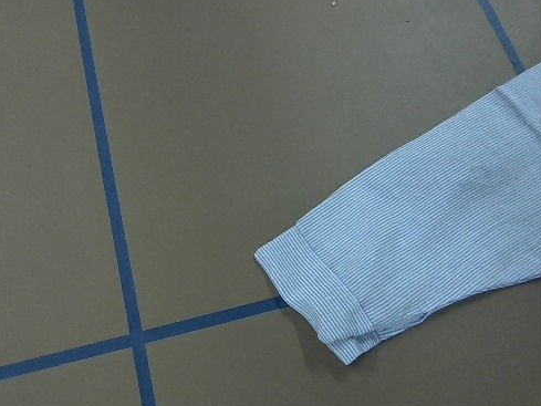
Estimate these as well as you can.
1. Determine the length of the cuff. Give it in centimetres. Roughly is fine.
11
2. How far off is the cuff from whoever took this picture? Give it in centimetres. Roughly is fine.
41
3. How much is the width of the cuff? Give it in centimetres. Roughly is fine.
4
